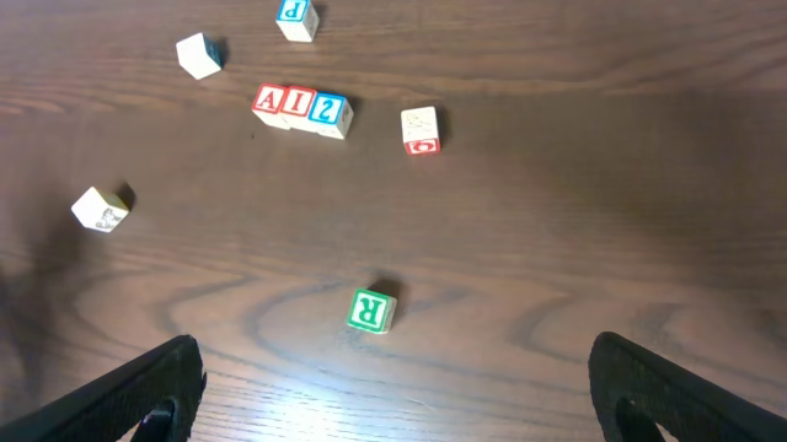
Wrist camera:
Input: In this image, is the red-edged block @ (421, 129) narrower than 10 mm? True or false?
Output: false
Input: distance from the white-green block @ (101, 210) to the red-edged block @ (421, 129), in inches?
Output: Looks like 12.6 in.
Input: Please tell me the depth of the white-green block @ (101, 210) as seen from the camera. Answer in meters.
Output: The white-green block @ (101, 210) sits about 0.388 m away.
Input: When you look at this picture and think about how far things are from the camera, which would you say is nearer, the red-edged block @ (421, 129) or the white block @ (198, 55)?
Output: The red-edged block is nearer.
